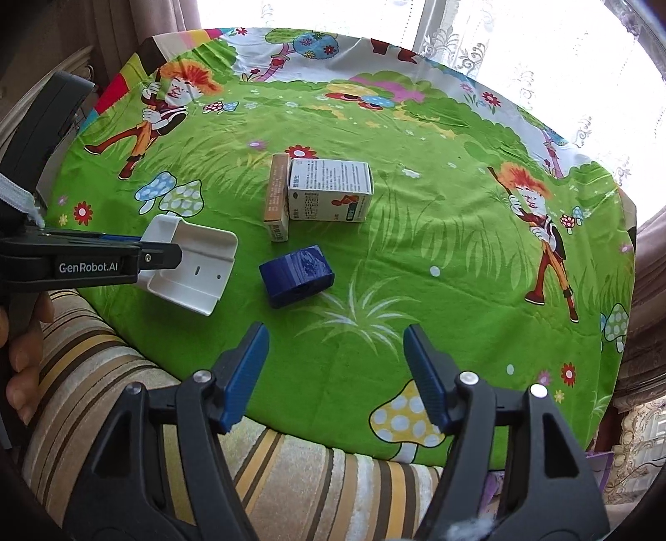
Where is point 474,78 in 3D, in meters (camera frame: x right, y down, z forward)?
(0.307, -0.404, 0.405)

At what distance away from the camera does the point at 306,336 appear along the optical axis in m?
0.18

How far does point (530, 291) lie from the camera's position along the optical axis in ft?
0.72

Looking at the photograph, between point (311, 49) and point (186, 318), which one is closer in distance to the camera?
point (186, 318)

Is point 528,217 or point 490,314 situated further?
point 528,217

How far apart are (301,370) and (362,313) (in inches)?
2.48

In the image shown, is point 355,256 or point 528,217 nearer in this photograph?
point 355,256

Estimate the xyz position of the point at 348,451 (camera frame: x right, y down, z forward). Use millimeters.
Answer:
(8, 136, 143)

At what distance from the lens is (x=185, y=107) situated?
0.31 metres

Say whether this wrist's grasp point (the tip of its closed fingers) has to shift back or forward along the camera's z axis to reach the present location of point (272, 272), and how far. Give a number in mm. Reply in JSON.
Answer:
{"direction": "forward", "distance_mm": 48}

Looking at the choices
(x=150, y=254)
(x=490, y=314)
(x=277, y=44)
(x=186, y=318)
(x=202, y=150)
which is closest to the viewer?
(x=150, y=254)

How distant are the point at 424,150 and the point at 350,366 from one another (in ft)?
0.91

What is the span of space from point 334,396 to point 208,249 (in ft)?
0.47

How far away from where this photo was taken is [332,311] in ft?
0.63

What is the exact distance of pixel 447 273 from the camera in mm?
218

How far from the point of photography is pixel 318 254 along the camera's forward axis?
7.34 inches

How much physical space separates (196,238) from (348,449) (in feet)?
0.64

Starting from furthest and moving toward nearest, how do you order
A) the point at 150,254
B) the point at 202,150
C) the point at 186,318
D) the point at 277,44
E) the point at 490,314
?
the point at 277,44
the point at 202,150
the point at 490,314
the point at 186,318
the point at 150,254

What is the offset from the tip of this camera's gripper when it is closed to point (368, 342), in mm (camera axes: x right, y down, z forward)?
(22, 26, 54)

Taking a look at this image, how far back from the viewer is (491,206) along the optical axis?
0.27 meters

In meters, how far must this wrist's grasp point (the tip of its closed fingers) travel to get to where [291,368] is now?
0.07

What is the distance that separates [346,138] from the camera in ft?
0.97

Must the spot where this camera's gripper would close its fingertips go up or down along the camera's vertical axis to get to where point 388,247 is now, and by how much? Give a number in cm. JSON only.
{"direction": "up", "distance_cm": 4.6}

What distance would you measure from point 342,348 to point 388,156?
225 mm

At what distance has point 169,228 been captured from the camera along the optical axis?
0.544 ft

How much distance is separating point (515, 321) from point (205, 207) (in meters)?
0.32

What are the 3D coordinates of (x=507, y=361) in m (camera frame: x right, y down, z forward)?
(0.155, 0.093, 0.182)
